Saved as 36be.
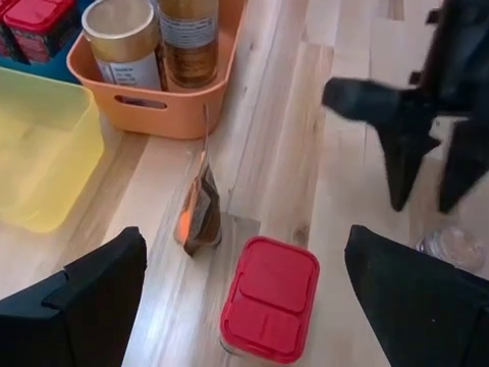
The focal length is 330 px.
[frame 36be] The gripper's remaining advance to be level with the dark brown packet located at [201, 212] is 131 mm.
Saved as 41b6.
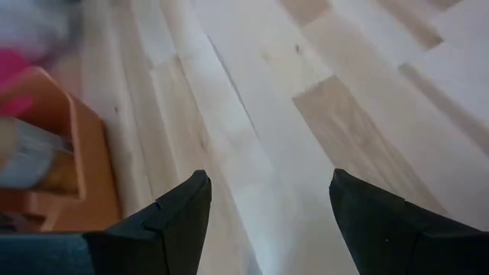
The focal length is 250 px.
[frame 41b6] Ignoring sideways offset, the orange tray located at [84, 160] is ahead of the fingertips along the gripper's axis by 116 mm.
